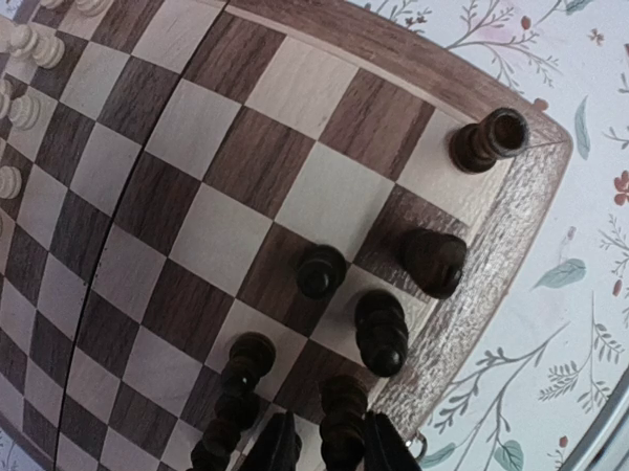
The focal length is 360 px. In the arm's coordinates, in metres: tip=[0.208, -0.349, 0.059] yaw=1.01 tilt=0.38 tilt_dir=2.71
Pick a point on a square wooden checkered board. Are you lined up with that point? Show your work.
Square wooden checkered board: pixel (209, 141)
Spot straight below the gripper: (329, 427)
Offset right in the picture ≈ -0.043 m
Offset up in the picture ≈ 0.087 m
Picture right, in the arm's axes = (cos(yaw), sin(yaw)) = (cos(1.01), sin(1.01)) = (0.532, 0.847)
Picture up, in the arm's axes = (-sin(yaw), cos(yaw)) = (-0.847, 0.532)
Move = offset right * picture right + offset up * picture up = -0.043 * (0.532, 0.847) + 0.087 * (-0.847, 0.532) = (-0.097, 0.010) m
Target = tip + move = (0.208, -0.349) + (-0.097, 0.010) = (0.111, -0.339) m
Length of the move = sqrt((-0.097)^2 + 0.010^2) = 0.098 m
Lined up (within 0.02 m)? 0.098 >= 0.02, so no
